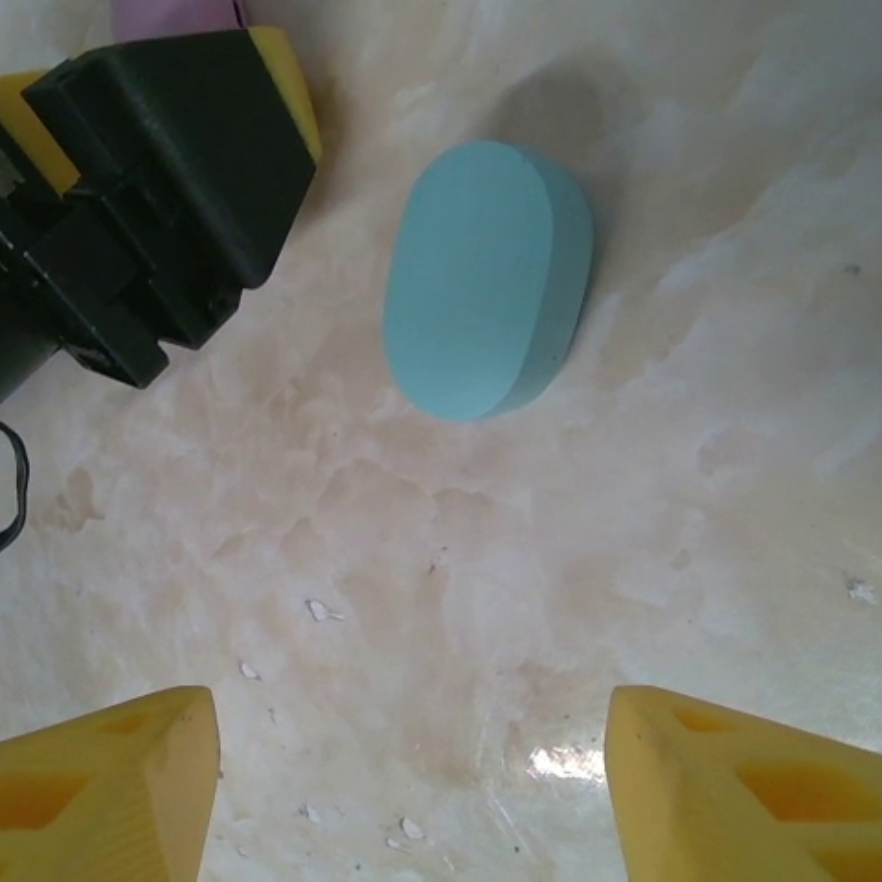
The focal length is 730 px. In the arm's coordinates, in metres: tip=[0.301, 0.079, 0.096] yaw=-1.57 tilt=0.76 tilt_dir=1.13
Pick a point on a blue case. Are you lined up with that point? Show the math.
Blue case: pixel (482, 276)
Going straight down, the gripper lands at: (668, 565)
Error right in the picture ~ -0.031 m
Error up in the picture ~ 0.062 m
Picture right, in the arm's axes = (cos(yaw), sin(yaw)) = (cos(-1.57), sin(-1.57)) = (0.001, -1.000)
Picture up, in the arm's axes = (-sin(yaw), cos(yaw)) = (1.000, 0.001)
Move = error right * picture right + error up * picture up = -0.031 * (0.001, -1.000) + 0.062 * (1.000, 0.001) = (0.062, 0.031) m
Target = tip + move = (0.301, 0.079) + (0.062, 0.031) = (0.363, 0.110) m
Length of the move = sqrt(0.062**2 + 0.031**2) = 0.069 m
Lined up (within 0.02 m)? 0.069 >= 0.02, so no
